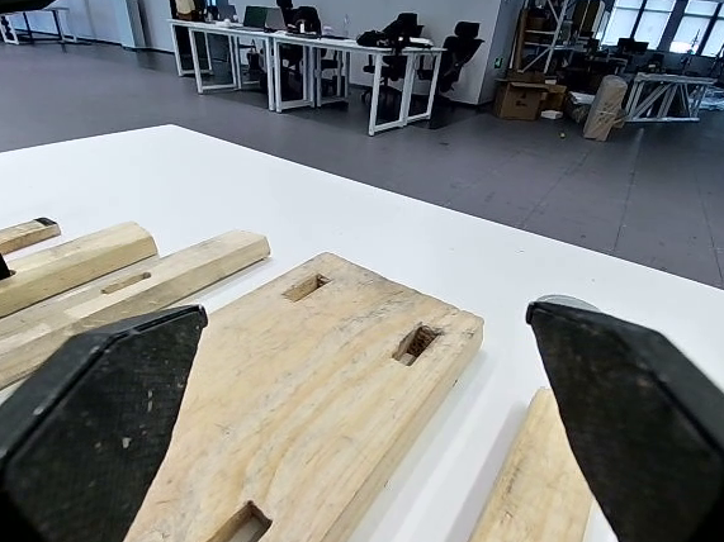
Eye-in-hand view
What's the depth of the surface at (85, 239) in this frame? Reply in plain English.
=> Its depth is about 30.8 centimetres.
Give the depth of the surface at (391, 276) relative to the camera. Reply in plain English.
=> Somewhere near 32.6 centimetres.
closer to camera: the surface at (252, 365) or the surface at (406, 326)? Reply in plain English.
=> The surface at (252, 365) is closer to the camera.
Give the depth of the surface at (118, 160) relative to the camera. Reply in plain English.
=> Depth: 52.4 centimetres.
Tell me how far into the scene the surface at (401, 540) sits, measured from the camera. Reply in plain English.
=> I'd estimate 15.6 centimetres.
Looking at this photo, what's the depth of the surface at (75, 158)? Reply in plain English.
=> 51.9 centimetres, roughly.
